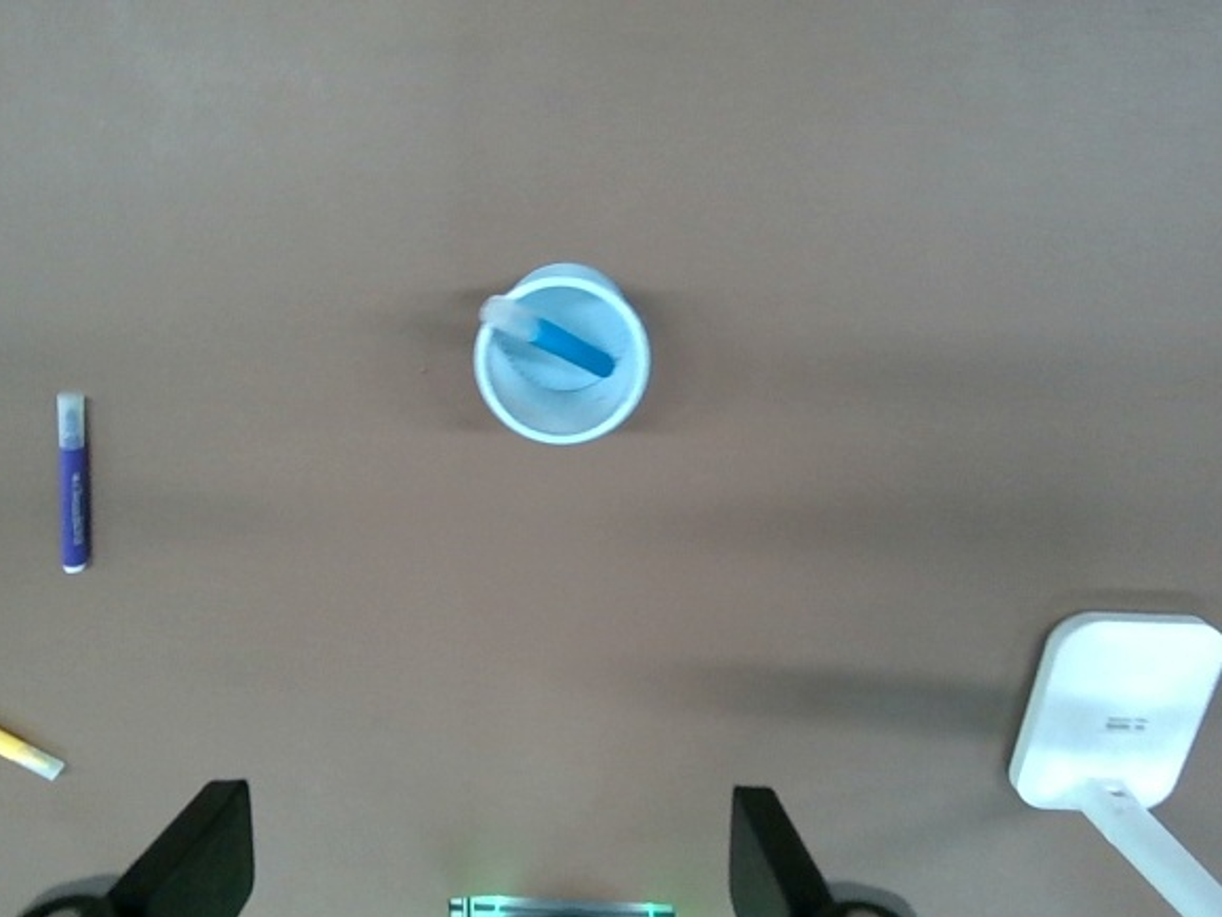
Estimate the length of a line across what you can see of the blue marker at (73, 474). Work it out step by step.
Actual span ≈ 13.1 cm
Endpoints: (72, 392), (76, 572)
Span in pixels = √((76 − 72)² + (572 − 392)²) = 180 px
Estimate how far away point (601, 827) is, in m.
0.671
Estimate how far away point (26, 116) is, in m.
0.482
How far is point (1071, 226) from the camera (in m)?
0.486
